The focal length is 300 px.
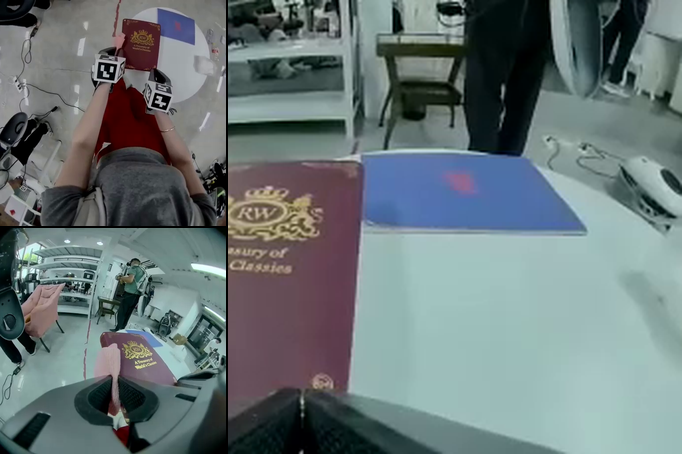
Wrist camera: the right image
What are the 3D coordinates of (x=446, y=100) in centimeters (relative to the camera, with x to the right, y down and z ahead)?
(-1.0, -73.1, 177.5)

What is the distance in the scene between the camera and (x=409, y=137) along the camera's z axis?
1.983 metres

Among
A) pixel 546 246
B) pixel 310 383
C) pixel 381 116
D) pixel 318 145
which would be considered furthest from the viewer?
pixel 381 116

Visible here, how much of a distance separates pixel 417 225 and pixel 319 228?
10.8 cm

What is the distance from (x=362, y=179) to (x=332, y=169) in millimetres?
28

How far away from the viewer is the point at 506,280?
9.40 inches

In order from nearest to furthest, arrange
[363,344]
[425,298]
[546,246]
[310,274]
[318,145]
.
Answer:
[310,274], [363,344], [425,298], [546,246], [318,145]

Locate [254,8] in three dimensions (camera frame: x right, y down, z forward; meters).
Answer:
(-1.473, -1.974, 1.886)

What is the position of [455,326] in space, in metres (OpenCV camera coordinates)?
(0.003, 0.063, 0.199)

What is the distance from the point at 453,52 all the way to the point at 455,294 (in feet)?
4.894

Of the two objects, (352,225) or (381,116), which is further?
(381,116)

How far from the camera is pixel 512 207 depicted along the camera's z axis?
314 millimetres

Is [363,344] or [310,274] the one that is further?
[363,344]

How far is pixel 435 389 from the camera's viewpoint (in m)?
0.163

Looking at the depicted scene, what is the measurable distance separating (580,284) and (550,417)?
4.36 inches

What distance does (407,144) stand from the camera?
75.28 inches

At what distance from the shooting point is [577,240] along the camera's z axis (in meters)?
0.294

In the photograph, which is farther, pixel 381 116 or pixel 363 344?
pixel 381 116

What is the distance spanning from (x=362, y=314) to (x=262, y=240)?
0.081 m

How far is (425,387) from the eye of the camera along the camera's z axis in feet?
0.531

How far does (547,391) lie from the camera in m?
0.178

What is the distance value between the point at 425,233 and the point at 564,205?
0.516 feet

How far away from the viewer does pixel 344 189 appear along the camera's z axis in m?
0.207
